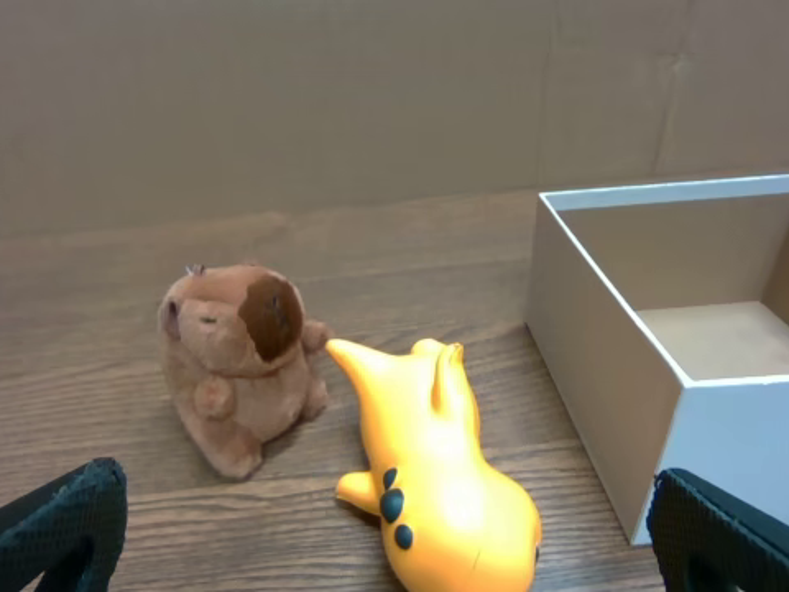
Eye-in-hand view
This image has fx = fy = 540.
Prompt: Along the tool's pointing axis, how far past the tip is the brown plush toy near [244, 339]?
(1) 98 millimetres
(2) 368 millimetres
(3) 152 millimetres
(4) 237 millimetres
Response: 3

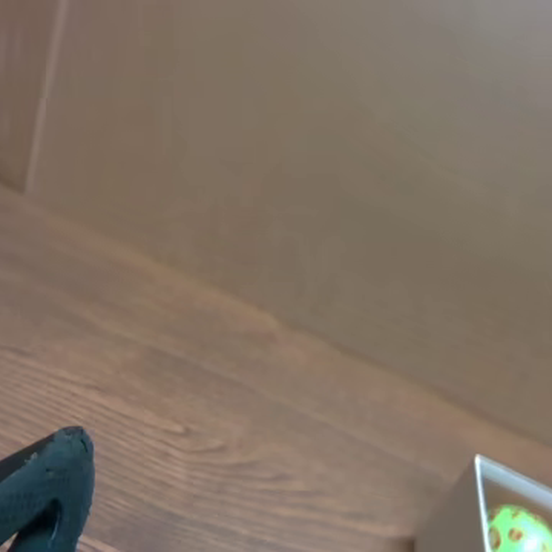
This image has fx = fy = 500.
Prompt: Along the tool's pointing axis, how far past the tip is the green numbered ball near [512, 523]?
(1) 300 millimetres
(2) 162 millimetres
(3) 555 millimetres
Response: 2

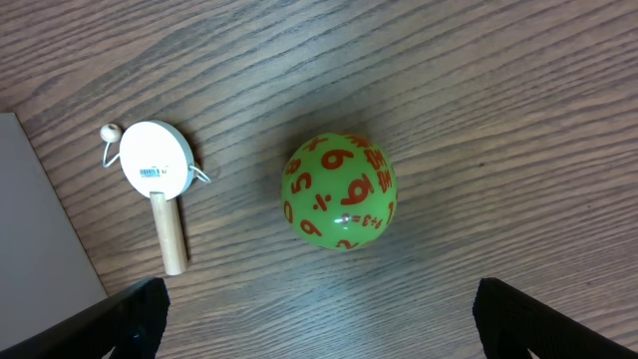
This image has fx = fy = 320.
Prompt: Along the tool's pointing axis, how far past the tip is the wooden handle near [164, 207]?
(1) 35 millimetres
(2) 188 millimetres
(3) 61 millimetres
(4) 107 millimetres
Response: 4

